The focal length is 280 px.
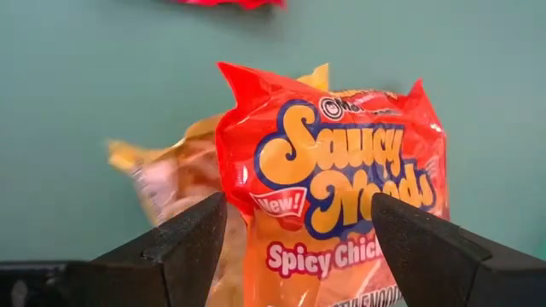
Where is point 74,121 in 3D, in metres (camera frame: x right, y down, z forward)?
(-0.108, -0.019, 0.147)

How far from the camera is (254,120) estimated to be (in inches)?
3.95

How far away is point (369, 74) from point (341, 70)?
0.070 ft

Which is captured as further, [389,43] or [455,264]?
[389,43]

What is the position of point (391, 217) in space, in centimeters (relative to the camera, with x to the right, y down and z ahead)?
(3.8, 2.0, 9.1)

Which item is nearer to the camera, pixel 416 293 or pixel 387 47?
pixel 416 293

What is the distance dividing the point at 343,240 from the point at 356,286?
0.020m

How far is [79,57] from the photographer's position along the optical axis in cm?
14.5

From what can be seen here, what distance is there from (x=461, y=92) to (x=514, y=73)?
0.180 feet

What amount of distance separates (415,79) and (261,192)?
161 mm

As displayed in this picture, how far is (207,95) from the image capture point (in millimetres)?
163

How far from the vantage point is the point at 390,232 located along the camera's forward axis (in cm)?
9.2

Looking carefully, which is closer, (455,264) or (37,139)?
(455,264)

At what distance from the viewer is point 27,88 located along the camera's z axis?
0.461ft

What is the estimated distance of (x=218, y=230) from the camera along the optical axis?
0.311 ft

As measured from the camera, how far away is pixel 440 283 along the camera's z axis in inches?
2.71

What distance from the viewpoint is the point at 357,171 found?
109mm
